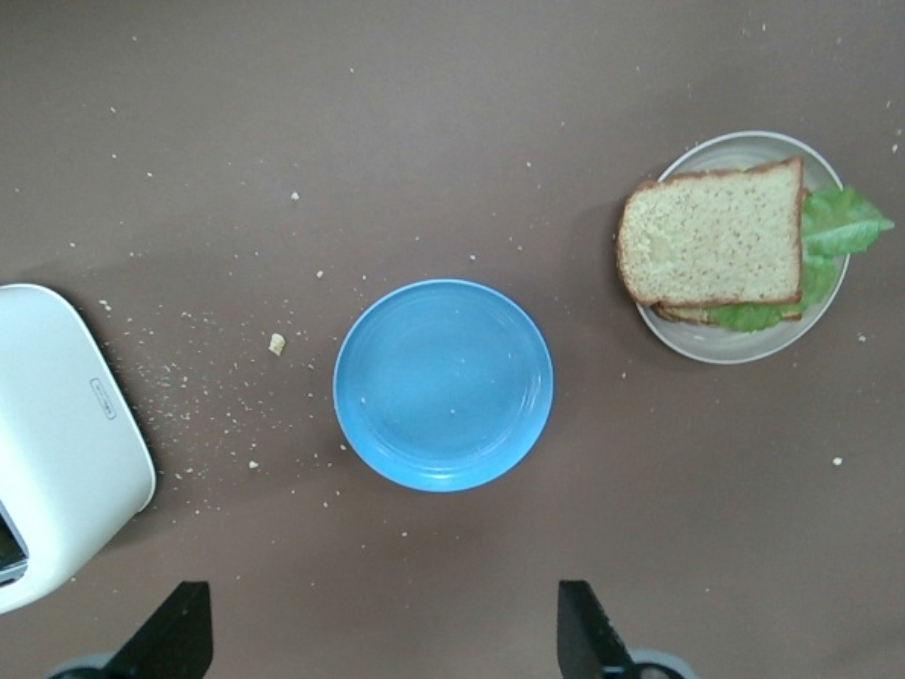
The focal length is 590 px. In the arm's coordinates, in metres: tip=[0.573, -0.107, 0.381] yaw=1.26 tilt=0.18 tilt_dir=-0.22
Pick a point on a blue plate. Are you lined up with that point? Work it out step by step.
Blue plate: pixel (444, 372)
Spot straight below the gripper: (405, 329)
Gap right in the picture ≈ 0.034 m
Gap up in the picture ≈ -0.041 m
Picture right, in the arm's axes = (cos(yaw), sin(yaw)) = (cos(1.26), sin(1.26)) = (0.306, 0.952)
Picture up, in the arm's axes = (-sin(yaw), cos(yaw)) = (-0.952, 0.306)
Move = gap right · picture right + gap up · picture up = 0.034 · (0.306, 0.952) + (-0.041) · (-0.952, 0.306) = (0.049, 0.020) m
Goal = tip + move = (0.573, -0.107) + (0.049, 0.020) = (0.622, -0.087) m
Length of the move = √(0.049² + 0.020²) = 0.053 m
Lined up (within 0.02 m)? 0.053 ≥ 0.02, so no
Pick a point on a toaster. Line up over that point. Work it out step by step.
Toaster: pixel (43, 464)
Spot straight below the gripper: (405, 329)
Gap right in the picture ≈ -0.253 m
Gap up in the picture ≈ -0.062 m
Picture right, in the arm's axes = (cos(yaw), sin(yaw)) = (cos(1.26), sin(1.26)) = (0.306, 0.952)
Picture up, in the arm's axes = (-sin(yaw), cos(yaw)) = (-0.952, 0.306)
Move = gap right · picture right + gap up · picture up = -0.253 · (0.306, 0.952) + (-0.062) · (-0.952, 0.306) = (-0.018, -0.260) m
Goal = tip + move = (0.573, -0.107) + (-0.018, -0.260) = (0.555, -0.367) m
Length of the move = √((-0.018)² + (-0.260)²) = 0.261 m
Lined up before the move (within 0.02 m)? 0.261 ≥ 0.02, so no
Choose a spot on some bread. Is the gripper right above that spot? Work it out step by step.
Bread: pixel (708, 239)
Spot straight below the gripper: (405, 329)
Gap right in the picture ≈ 0.251 m
Gap up in the picture ≈ 0.078 m
Picture right, in the arm's axes = (cos(yaw), sin(yaw)) = (cos(1.26), sin(1.26)) = (0.306, 0.952)
Picture up, in the arm's axes = (-sin(yaw), cos(yaw)) = (-0.952, 0.306)
Move = gap right · picture right + gap up · picture up = 0.251 · (0.306, 0.952) + 0.078 · (-0.952, 0.306) = (0.003, 0.263) m
Goal = tip + move = (0.573, -0.107) + (0.003, 0.263) = (0.576, 0.156) m
Length of the move = √(0.003² + 0.263²) = 0.263 m
Lined up (within 0.02 m)? 0.263 ≥ 0.02, so no
